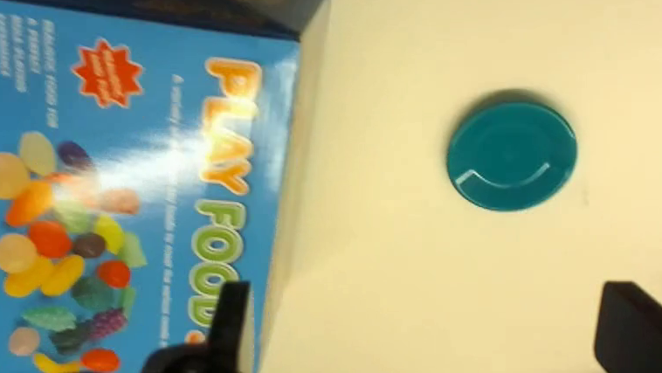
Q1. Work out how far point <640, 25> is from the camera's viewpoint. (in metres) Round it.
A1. About 0.48 metres.

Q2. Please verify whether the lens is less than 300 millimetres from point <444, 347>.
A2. No.

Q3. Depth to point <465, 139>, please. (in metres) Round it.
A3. About 0.53 metres.

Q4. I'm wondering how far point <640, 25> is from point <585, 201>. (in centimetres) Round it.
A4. About 14 centimetres.

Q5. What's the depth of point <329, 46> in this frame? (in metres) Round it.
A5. About 0.52 metres.

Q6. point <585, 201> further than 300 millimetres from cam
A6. Yes.

